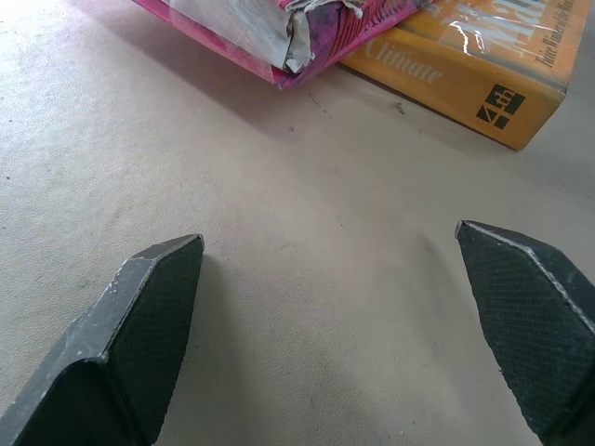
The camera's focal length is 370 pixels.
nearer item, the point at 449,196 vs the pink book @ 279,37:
the pink book @ 279,37
